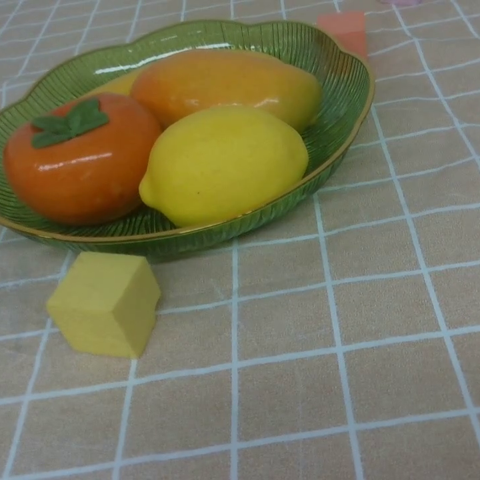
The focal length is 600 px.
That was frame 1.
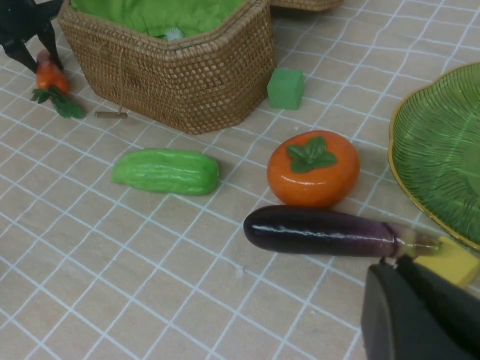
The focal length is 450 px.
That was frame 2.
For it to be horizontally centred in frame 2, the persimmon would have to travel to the left.
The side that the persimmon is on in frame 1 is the left.
